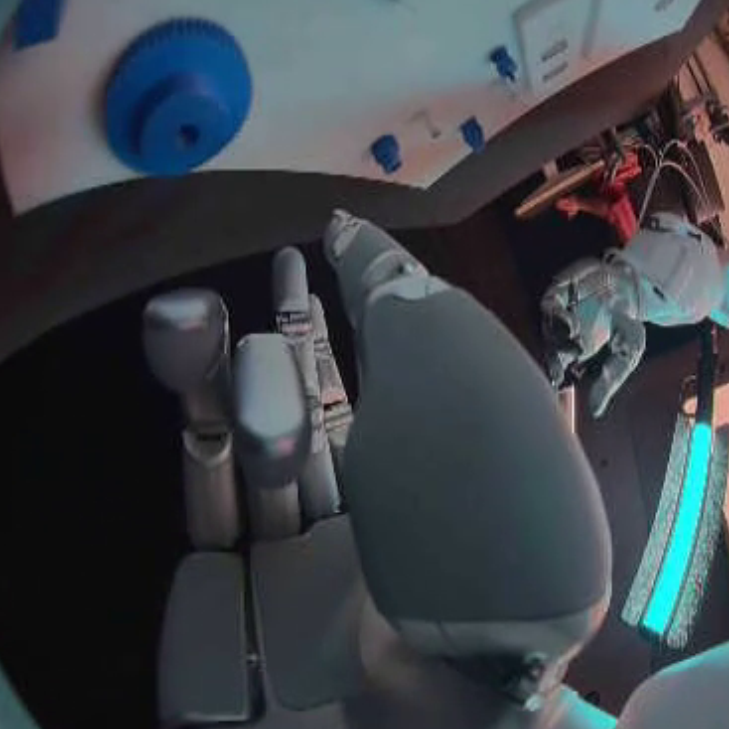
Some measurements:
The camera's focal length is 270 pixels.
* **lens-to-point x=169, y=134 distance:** 7.1 centimeters
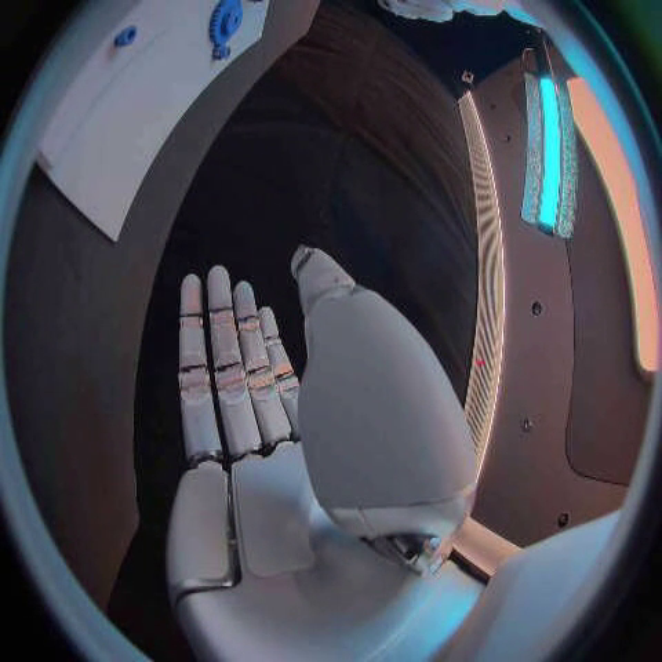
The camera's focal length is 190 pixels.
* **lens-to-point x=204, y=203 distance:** 26.6 centimeters
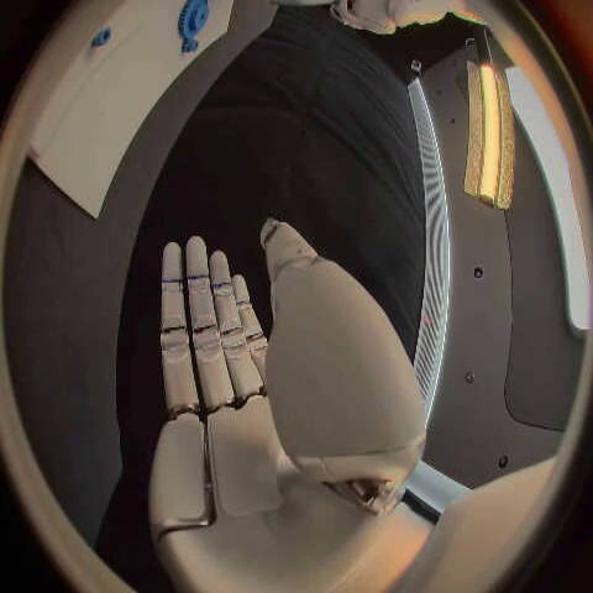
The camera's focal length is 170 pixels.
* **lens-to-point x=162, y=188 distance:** 24.2 centimeters
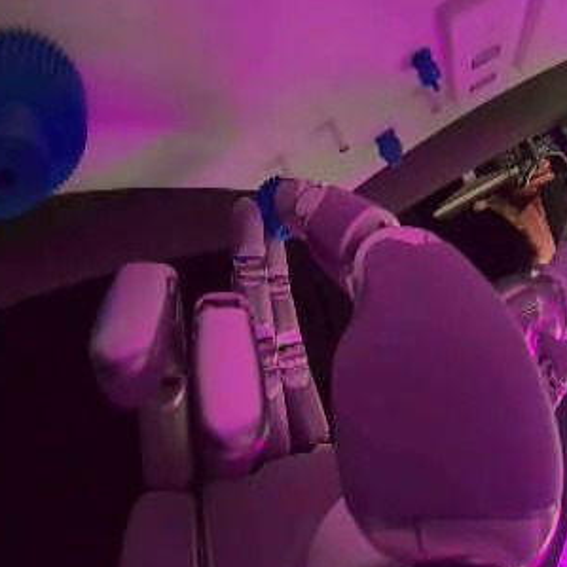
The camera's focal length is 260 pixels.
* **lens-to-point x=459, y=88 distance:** 15.2 centimeters
